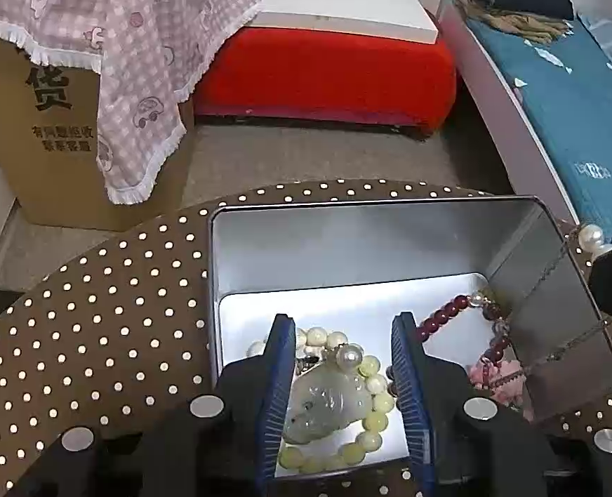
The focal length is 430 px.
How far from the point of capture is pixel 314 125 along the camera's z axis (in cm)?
135.6

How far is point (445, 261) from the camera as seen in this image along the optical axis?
20.5cm

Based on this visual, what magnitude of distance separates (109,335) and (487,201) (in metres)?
0.180

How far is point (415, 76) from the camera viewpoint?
1149mm

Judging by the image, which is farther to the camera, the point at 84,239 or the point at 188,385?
the point at 84,239

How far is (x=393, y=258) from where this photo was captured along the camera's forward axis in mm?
195

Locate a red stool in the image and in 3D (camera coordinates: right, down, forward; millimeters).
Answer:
(324, 78), at (47, -472, 1146)

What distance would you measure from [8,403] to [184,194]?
103.7 cm

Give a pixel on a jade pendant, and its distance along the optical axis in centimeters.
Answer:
(328, 404), 17.6 centimeters

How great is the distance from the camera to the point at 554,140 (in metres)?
0.798

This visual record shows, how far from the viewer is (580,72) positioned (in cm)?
100.1

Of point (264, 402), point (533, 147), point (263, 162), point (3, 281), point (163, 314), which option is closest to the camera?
point (264, 402)

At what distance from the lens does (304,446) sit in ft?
0.551

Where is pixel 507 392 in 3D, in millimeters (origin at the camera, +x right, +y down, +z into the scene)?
(92, 69, 179)

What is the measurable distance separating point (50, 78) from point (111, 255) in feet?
2.234

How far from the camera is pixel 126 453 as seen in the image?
0.079m

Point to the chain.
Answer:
(549, 269)

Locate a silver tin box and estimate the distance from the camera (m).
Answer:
[345, 239], 0.176 m

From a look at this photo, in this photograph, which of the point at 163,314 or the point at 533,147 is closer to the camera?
the point at 163,314

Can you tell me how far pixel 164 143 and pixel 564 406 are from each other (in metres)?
0.700

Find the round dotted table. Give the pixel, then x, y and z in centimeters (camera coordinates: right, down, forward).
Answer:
(78,366), at (-10.6, 5.6, 17.8)

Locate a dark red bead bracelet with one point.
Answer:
[443,313]

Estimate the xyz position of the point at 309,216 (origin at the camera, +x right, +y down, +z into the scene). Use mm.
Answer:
(1, -12, 159)
